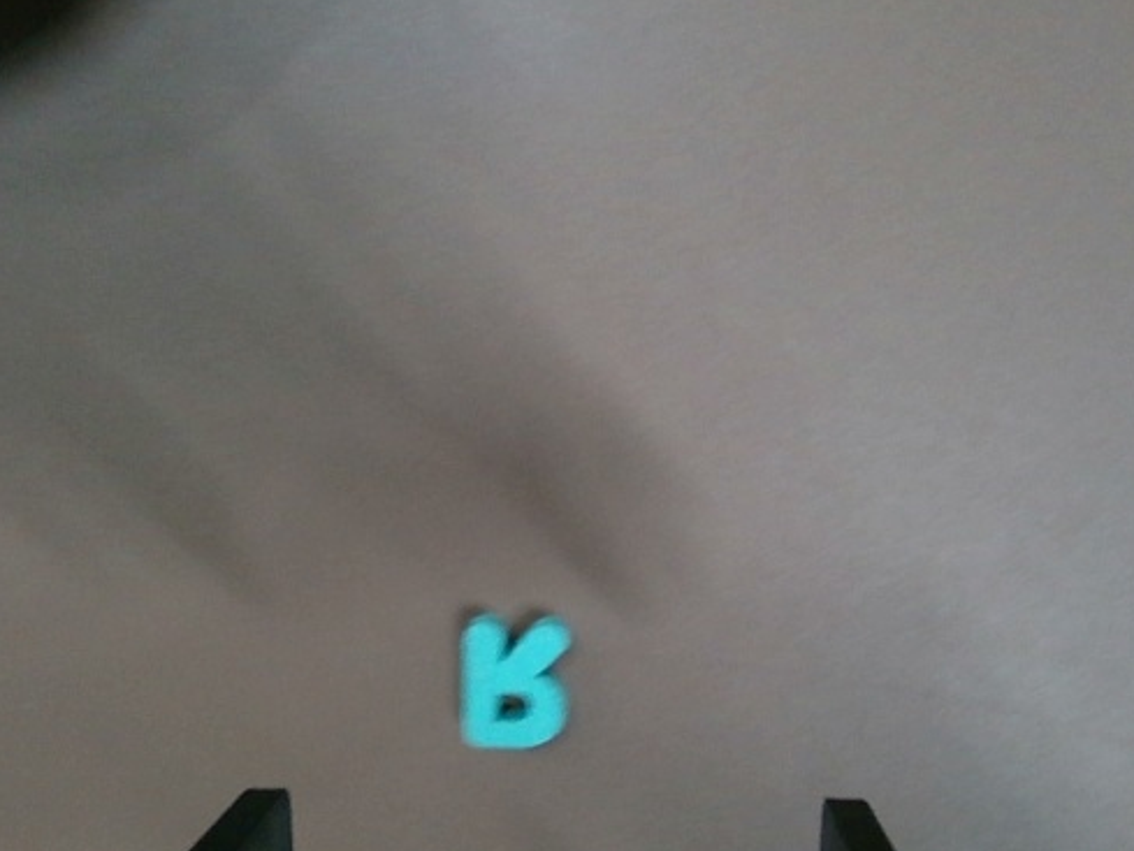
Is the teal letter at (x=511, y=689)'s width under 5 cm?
yes
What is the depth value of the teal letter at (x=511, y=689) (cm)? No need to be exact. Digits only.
23
